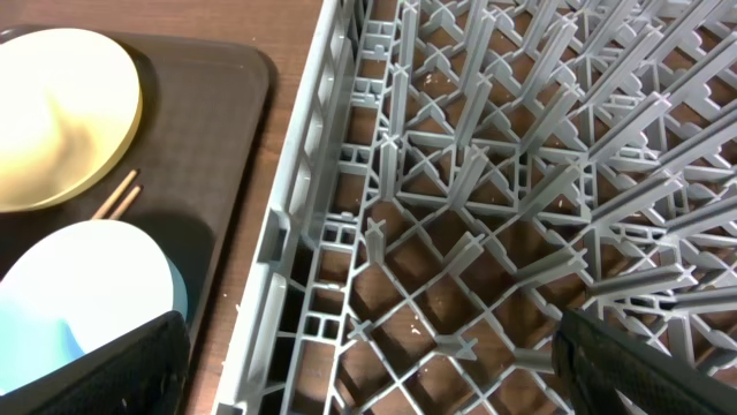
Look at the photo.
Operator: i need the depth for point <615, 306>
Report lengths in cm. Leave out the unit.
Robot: 25.6
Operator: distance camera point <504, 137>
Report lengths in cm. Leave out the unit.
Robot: 30.8
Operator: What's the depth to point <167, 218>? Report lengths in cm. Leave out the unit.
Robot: 30.2
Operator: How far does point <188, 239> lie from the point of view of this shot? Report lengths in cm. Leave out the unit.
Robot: 29.6
